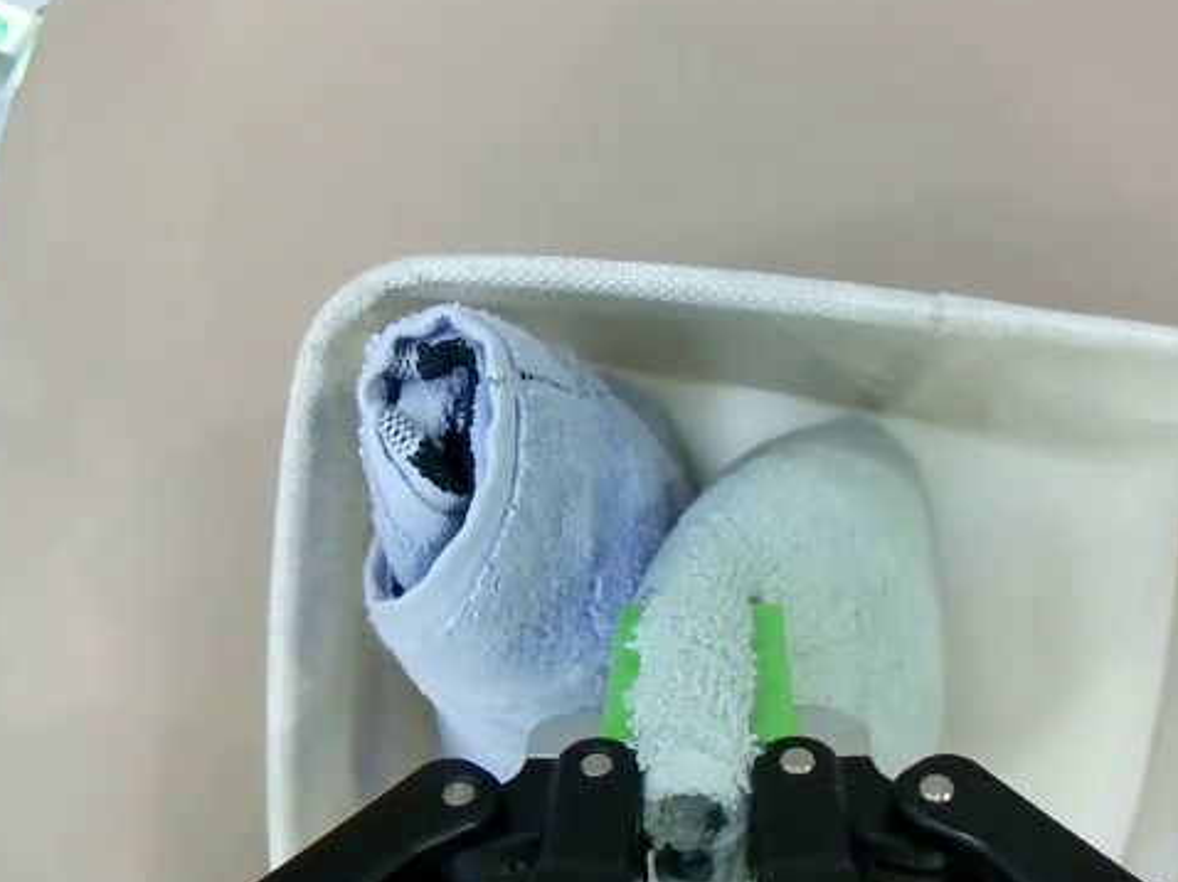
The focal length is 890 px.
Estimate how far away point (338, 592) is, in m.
0.207
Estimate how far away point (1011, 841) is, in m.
0.088
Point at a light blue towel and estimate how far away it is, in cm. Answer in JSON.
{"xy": [526, 496], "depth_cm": 14.4}
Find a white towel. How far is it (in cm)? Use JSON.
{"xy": [812, 528], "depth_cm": 17.2}
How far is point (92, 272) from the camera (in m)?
0.351
